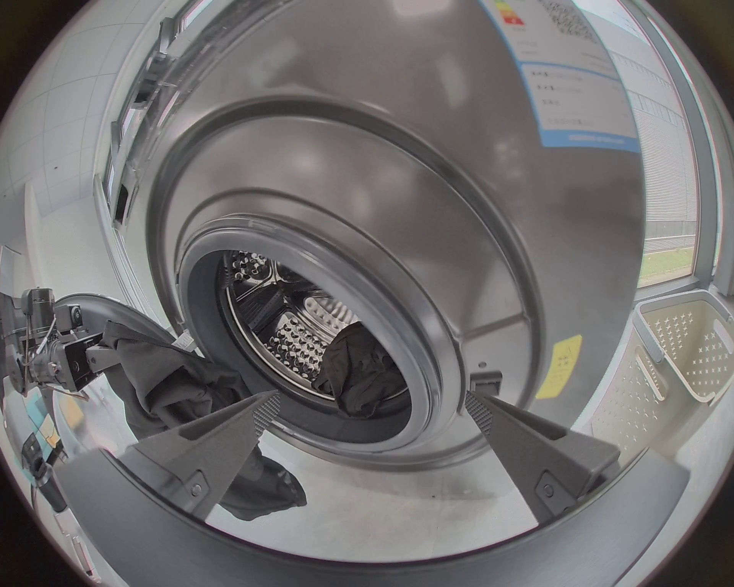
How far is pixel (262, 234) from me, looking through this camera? Roughly 0.113 m.
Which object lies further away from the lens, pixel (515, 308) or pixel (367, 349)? It's pixel (367, 349).
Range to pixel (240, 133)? Estimated at 0.082 m.
